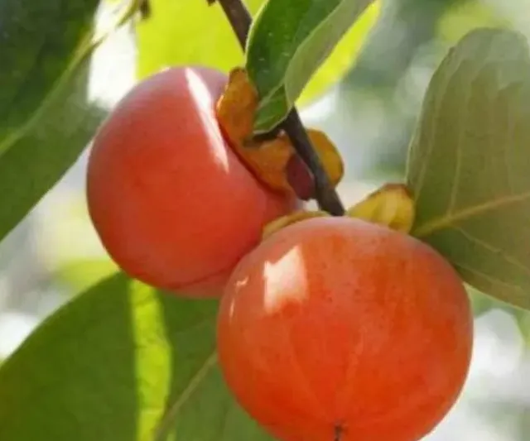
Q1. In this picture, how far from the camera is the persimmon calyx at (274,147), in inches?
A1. 25.7 inches

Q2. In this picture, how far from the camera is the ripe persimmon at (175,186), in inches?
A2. 24.9 inches

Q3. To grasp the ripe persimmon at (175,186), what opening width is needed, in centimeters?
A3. 6.5 centimeters

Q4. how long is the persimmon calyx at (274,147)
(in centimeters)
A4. 4.2 centimeters

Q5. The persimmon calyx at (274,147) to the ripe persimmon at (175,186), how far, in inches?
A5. 1.4 inches

